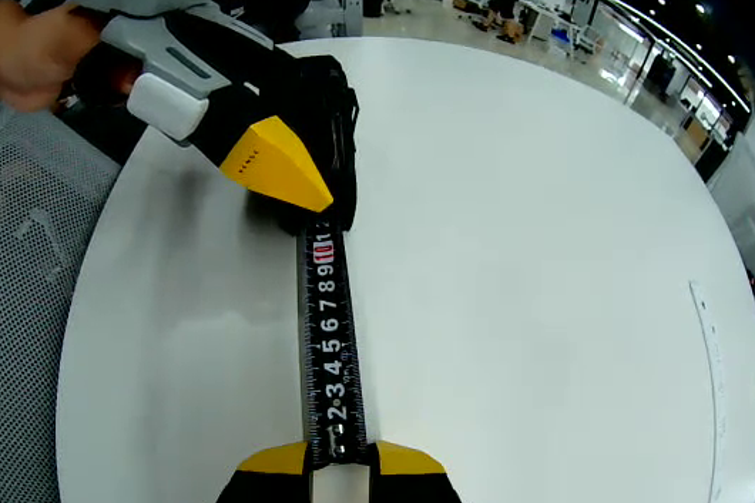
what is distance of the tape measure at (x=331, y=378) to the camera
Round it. The depth is 0.12 m.
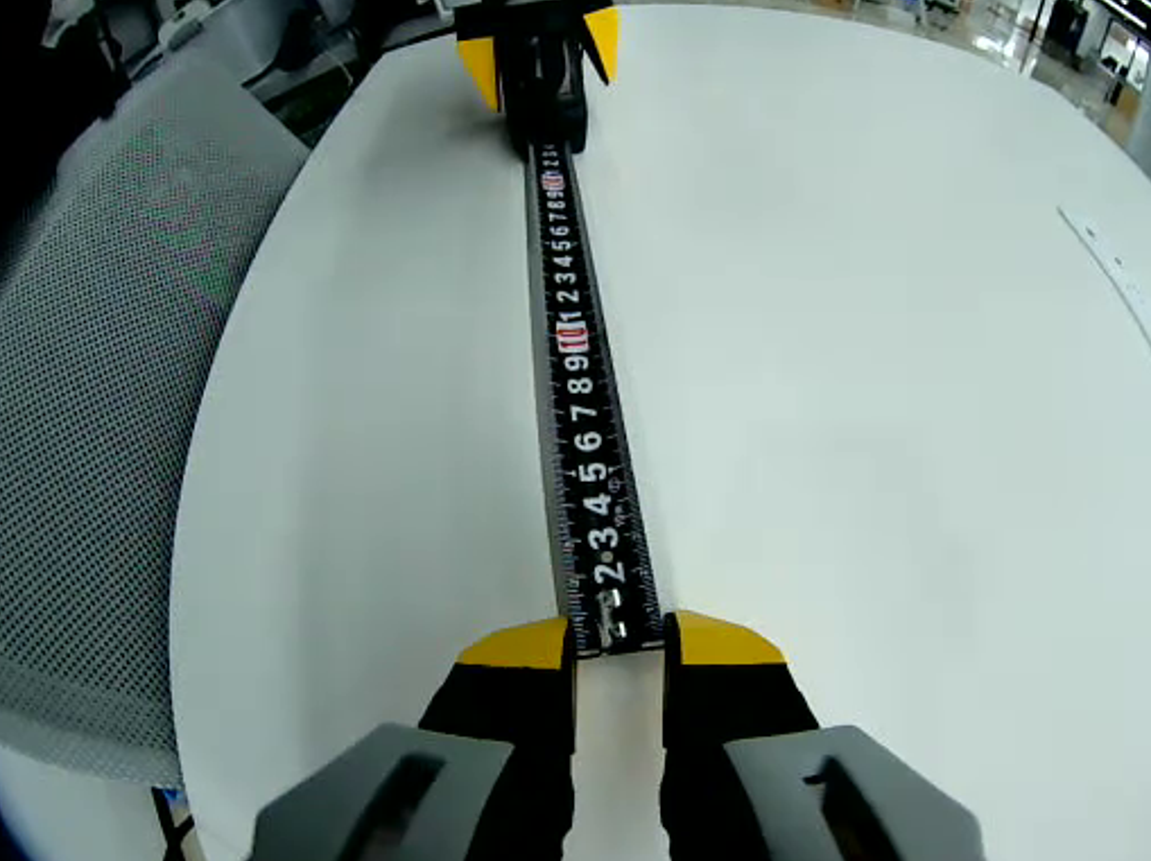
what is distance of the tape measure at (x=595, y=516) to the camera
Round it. The depth is 0.13 m.
